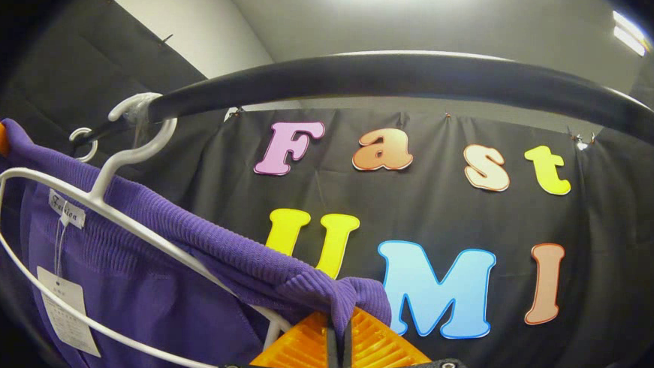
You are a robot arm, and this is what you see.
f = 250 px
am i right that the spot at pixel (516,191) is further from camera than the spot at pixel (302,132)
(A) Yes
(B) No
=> B
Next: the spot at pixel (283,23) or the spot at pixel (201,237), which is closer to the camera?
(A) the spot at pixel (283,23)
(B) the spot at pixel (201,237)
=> B
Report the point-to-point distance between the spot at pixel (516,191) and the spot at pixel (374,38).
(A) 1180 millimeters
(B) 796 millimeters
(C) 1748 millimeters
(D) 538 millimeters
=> C
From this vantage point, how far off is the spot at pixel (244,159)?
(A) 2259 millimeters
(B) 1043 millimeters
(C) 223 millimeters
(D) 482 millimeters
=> B
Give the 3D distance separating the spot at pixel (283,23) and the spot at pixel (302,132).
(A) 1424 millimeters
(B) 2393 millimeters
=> A
